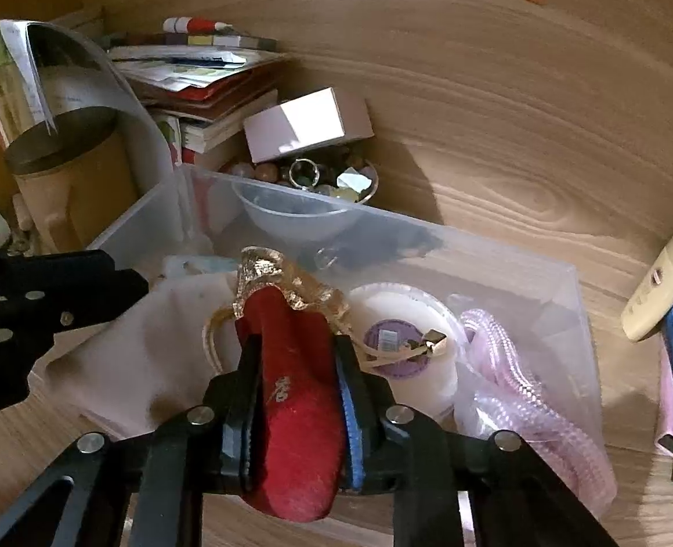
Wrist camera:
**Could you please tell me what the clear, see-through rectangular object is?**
A plastic storage bin

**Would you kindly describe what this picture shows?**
A black gripper holds a soft red item over a clear plastic bin of assorted small things on a wood-grain surface, with a stack of papers and books, a bowl and a small box behind it.

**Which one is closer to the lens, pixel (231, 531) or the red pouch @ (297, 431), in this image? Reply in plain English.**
Looking at pixel (231, 531) and the red pouch @ (297, 431), the camera sits closer to the red pouch @ (297, 431).

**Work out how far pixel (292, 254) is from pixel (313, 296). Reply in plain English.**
Between pixel (292, 254) and pixel (313, 296), the distance is 0.116 metres.

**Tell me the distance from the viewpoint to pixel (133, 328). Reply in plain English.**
Relative to the camera, pixel (133, 328) sits at a depth of 0.109 metres.

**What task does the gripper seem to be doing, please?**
Moving a red pouch-like item

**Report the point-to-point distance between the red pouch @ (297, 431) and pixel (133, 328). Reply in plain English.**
The straight-line distance between the red pouch @ (297, 431) and pixel (133, 328) is 0.071 metres.

